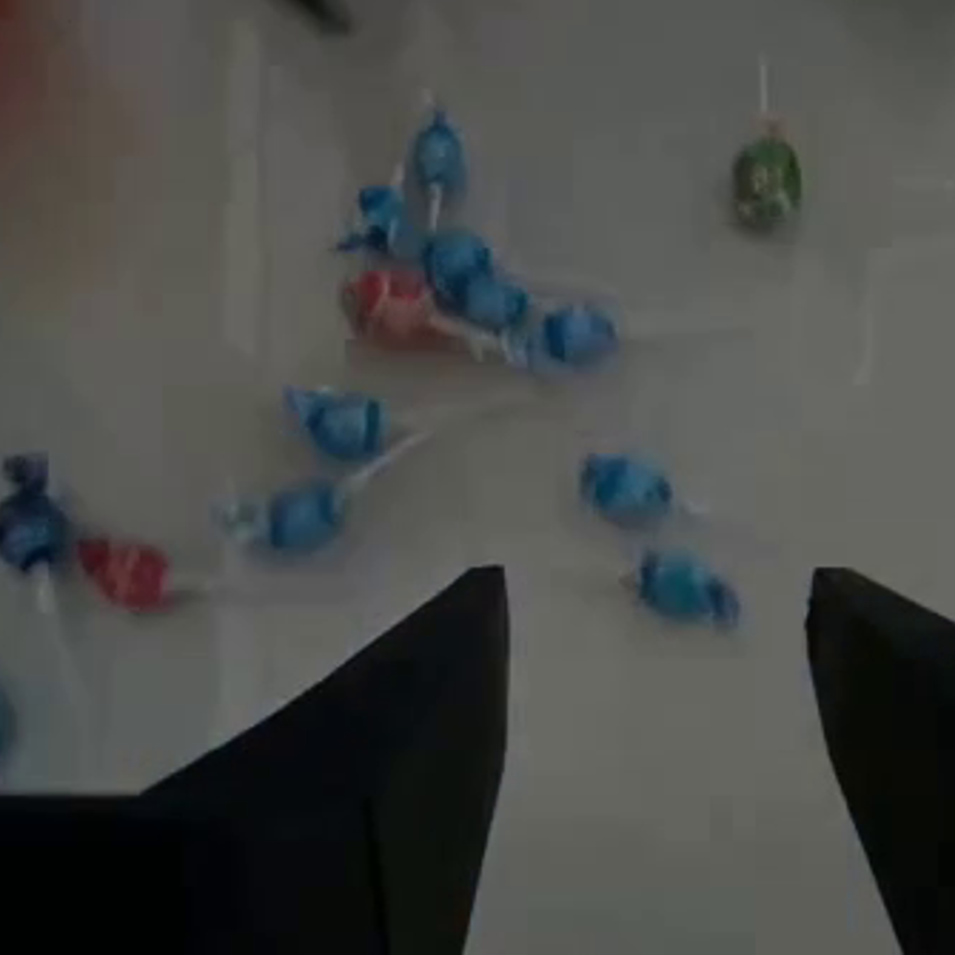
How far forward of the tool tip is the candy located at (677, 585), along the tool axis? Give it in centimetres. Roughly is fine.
17 cm.
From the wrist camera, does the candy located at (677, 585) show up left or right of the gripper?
Right.
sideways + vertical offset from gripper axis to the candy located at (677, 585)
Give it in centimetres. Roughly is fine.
2 cm right, 9 cm down.
